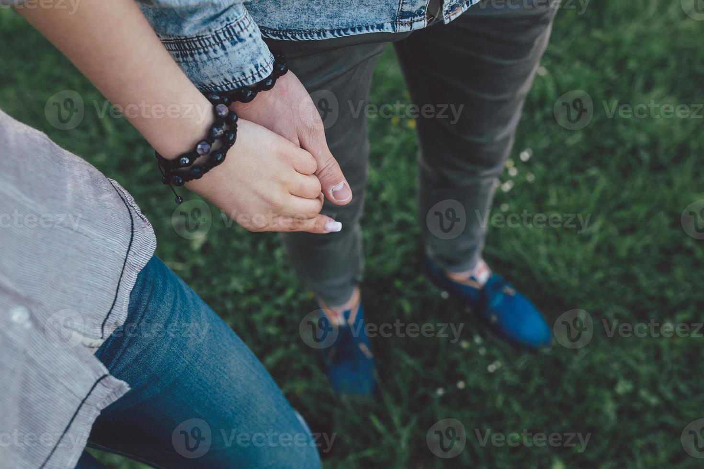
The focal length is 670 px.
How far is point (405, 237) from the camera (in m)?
1.235
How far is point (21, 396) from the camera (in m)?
0.457
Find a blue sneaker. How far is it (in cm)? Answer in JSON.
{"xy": [497, 307], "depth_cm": 109.0}
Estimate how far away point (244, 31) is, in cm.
53.1
